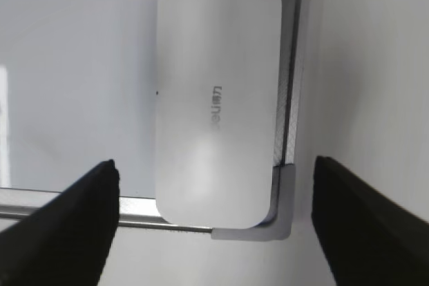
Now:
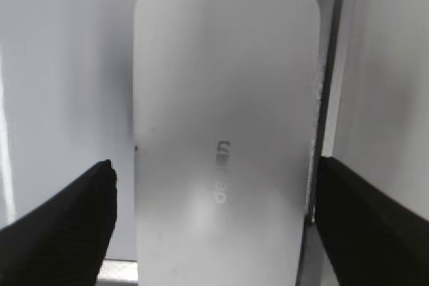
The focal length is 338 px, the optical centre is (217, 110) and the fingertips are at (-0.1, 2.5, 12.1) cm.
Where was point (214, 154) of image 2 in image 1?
[210, 96]
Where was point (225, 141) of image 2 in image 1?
[218, 86]
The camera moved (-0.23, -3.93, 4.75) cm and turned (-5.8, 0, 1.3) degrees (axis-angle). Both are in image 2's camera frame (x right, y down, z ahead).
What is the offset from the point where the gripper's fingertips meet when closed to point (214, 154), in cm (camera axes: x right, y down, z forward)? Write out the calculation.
In image 1: (210, 96)
Lens distortion: small
Corrected for the turn = (210, 96) rotated by (5.8, 0, -1.3) degrees = (209, 62)
Disparity in y = 62 - 154 = -92 px
Pixels from centre = 62 - 110 = -48 px
Depth = (focal length * move down - pixels from centre * move ahead) / disparity = (338 * (-3.93) - (-48) * 4.75) / (-92) = (-1328.34 - (-228)) / (-92) = -1100.34 / (-92) = 12.0 cm
Right of the camera = (x - centre x) * depth / focal length = (214 - 217) * 12.0 / 338 = -0.1 cm
Down from the camera = (y - centre y) * depth / focal length = (154 - 110) * 12.0 / 338 = 1.6 cm
From the fingertips = (right, down, depth) - fingertips = (-0.1, 1.6, 12.0) - (-0.1, 2.5, 12.1) = (0.0, -0.9, -0.1) cm
If I closed now, would that point be between the fingertips? yes
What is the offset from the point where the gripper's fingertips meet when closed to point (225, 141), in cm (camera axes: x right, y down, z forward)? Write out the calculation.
In image 1: (218, 86)
Lens distortion: small
Corrected for the turn = (218, 86) rotated by (5.8, 0, -1.3) degrees = (217, 51)
Disparity in y = 51 - 141 = -90 px
Pixels from centre = 51 - 110 = -59 px
Depth = (focal length * move down - pixels from centre * move ahead) / disparity = (338 * (-3.93) - (-59) * 4.75) / (-90) = (-1328.34 - (-280.25)) / (-90) = -1048.09 / (-90) = 11.6 cm
Right of the camera = (x - centre x) * depth / focal length = (225 - 217) * 11.6 / 338 = 0.3 cm
Down from the camera = (y - centre y) * depth / focal length = (141 - 110) * 11.6 / 338 = 1.1 cm
From the fingertips = (right, down, depth) - fingertips = (0.3, 1.1, 11.6) - (-0.1, 2.5, 12.1) = (0.4, -1.4, -0.5) cm
If I closed now, would that point be between the fingertips? maybe
